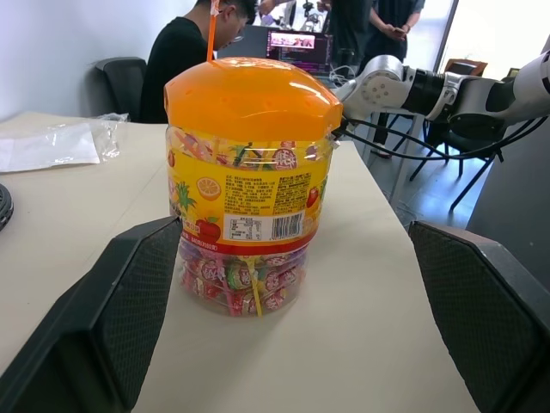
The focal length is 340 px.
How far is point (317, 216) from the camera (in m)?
0.258
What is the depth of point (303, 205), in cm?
22.7
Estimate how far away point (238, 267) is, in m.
0.241
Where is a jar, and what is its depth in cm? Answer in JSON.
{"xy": [254, 172], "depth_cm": 19.9}
